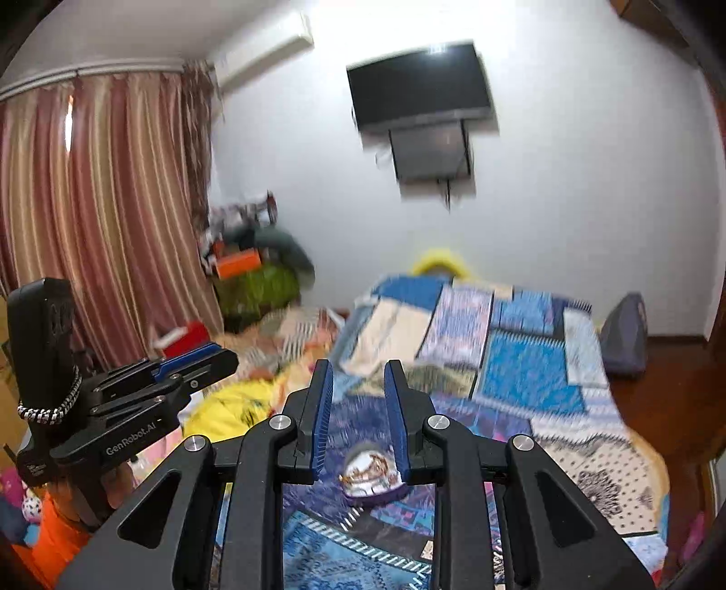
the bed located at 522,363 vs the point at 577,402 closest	the point at 577,402
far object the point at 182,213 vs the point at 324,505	the point at 182,213
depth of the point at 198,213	1.915m
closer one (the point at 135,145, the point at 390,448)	the point at 390,448
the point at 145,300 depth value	1.492m
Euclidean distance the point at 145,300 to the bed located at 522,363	2.024m
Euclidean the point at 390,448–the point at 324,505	0.137m
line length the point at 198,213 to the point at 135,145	0.799m
